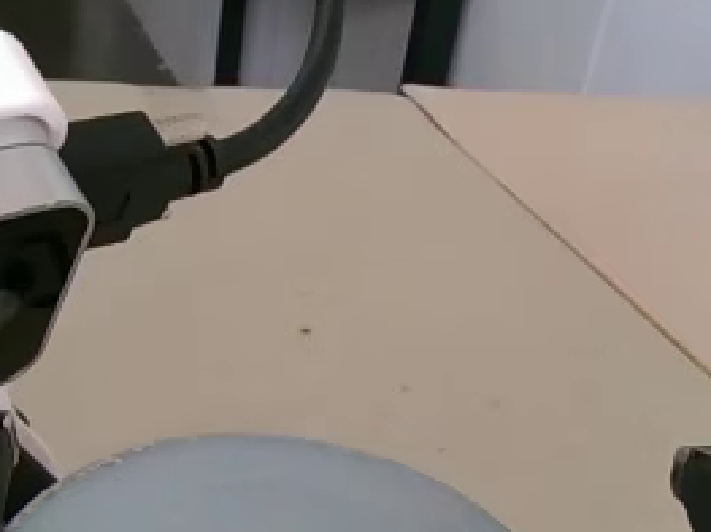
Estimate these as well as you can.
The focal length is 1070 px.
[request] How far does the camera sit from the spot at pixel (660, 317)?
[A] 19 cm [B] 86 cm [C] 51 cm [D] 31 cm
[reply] C
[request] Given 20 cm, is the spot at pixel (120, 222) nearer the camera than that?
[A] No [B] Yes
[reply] B
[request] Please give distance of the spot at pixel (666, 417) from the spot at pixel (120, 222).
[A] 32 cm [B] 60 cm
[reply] A
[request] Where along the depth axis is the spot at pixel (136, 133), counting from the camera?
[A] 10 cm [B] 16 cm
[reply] B
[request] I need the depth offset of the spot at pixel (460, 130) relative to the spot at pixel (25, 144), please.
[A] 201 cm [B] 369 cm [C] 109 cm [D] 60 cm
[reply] D
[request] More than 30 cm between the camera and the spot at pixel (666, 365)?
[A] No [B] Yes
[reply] B
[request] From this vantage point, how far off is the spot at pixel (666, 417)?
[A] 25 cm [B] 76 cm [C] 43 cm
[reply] C
